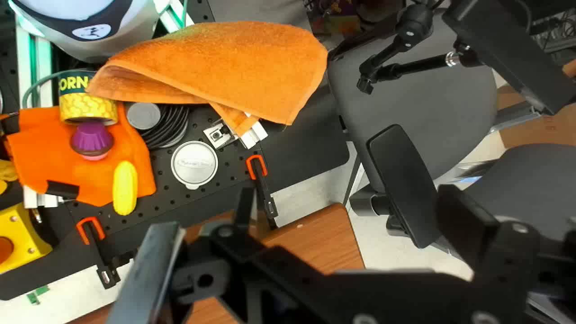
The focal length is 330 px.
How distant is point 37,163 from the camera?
1.467ft

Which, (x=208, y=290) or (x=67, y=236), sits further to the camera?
(x=67, y=236)

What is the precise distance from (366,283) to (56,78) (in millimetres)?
534

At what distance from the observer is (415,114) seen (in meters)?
0.796

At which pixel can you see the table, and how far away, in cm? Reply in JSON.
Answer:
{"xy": [314, 242], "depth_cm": 60.8}

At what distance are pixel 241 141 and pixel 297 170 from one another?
121 millimetres

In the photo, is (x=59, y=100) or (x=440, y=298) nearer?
(x=440, y=298)

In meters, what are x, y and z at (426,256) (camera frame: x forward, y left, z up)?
(1.536, -0.637, -0.433)

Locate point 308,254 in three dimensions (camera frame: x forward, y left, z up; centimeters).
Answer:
(60.3, -3.5, -16.6)

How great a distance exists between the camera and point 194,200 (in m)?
0.537

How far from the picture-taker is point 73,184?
1.543 feet

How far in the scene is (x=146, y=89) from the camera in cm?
46.0

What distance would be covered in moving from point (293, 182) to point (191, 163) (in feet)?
0.578

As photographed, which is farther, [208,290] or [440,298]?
[208,290]

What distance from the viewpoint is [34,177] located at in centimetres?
44.3

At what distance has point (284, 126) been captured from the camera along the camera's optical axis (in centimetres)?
57.1

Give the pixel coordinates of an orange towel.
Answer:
(224, 67)

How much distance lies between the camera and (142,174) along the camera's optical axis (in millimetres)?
496

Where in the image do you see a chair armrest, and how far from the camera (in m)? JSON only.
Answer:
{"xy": [402, 184], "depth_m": 0.630}

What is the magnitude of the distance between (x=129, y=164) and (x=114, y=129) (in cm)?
5.6
